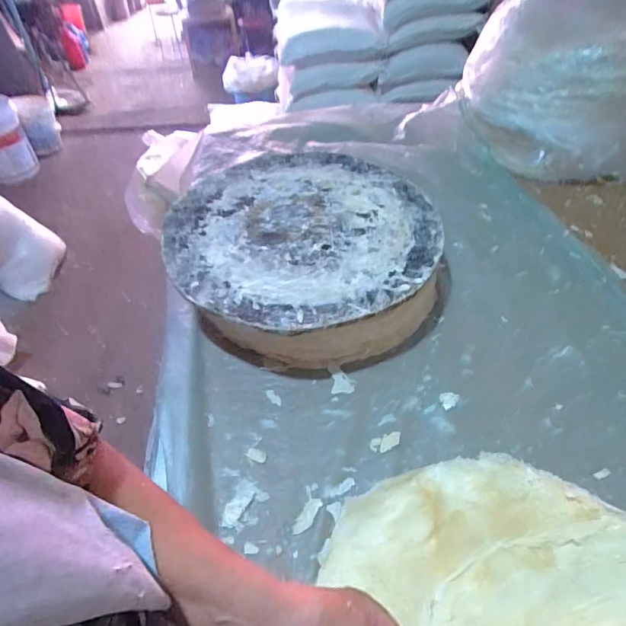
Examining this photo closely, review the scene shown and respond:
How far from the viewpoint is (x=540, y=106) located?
835 millimetres

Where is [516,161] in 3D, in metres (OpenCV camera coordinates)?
(0.434, -0.322, 0.904)

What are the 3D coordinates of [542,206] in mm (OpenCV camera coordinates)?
(452, -211, 836)

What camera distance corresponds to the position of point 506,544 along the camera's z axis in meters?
0.424

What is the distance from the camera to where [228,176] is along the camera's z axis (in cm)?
72.6

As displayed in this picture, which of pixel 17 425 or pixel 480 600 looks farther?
pixel 480 600

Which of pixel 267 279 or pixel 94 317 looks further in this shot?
pixel 94 317

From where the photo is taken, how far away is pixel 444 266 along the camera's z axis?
0.700m

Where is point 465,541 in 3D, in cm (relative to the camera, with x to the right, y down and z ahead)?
(15.4, 23.0, 42.7)

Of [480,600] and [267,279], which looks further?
[267,279]

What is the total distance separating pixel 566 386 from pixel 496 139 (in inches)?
23.06

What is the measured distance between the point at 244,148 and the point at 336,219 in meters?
0.488

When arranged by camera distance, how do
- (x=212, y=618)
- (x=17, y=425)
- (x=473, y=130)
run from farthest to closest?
(x=473, y=130) → (x=212, y=618) → (x=17, y=425)

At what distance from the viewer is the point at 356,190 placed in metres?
0.702

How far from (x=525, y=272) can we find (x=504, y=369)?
0.215 m

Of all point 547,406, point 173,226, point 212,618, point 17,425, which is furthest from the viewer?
point 173,226

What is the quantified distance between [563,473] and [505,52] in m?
0.774

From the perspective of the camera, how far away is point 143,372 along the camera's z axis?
1565 mm

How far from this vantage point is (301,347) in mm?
568

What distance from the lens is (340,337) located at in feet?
1.840

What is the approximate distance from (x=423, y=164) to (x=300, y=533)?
0.742 m

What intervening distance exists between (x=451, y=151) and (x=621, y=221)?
35.1cm

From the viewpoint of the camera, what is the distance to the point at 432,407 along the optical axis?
53.8 centimetres
